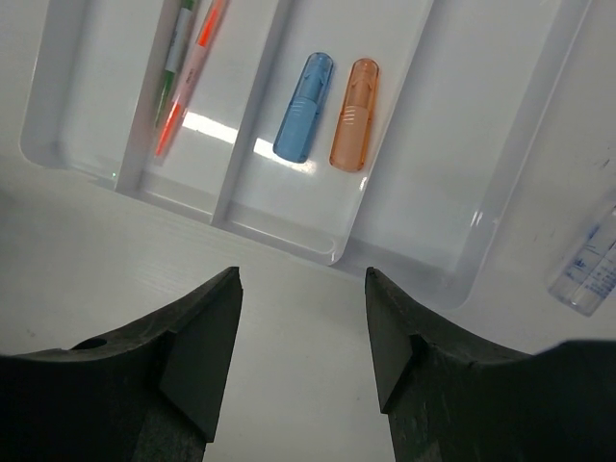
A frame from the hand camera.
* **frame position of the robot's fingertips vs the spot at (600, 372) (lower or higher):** higher
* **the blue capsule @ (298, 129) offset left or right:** left: 0.9 centimeters
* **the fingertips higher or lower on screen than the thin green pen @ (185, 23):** lower
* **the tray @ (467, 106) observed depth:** 29.4 centimeters
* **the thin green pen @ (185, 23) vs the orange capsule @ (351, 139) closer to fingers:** the orange capsule
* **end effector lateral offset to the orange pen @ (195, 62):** left: 9.0 centimeters
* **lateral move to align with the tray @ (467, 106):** right: 12.3 centimeters
